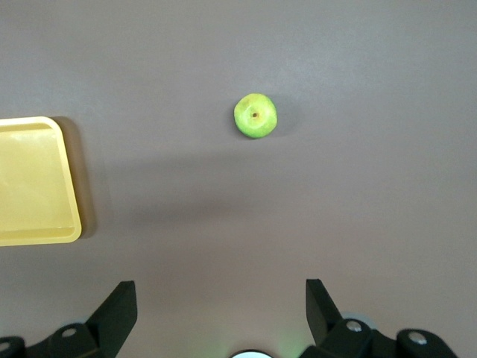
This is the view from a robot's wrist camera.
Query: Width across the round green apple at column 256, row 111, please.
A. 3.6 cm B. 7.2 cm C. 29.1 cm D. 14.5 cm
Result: B
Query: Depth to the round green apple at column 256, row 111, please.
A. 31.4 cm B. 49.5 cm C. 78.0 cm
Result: B
